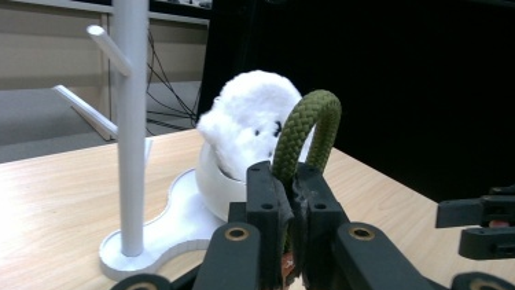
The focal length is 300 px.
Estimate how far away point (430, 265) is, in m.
0.382
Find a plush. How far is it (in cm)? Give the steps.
Position in the image: (239, 127)
Edges: (222, 170), (267, 71)
Size in the image = √((267 − 222)² + (170 − 71)²) = 109 px
True size ≈ 11.7 cm
Distance = focal length × true size / size in the image = 300 × 11.7 / 109 = 32.2 cm
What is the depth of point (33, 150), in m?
1.462
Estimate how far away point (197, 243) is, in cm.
32.0
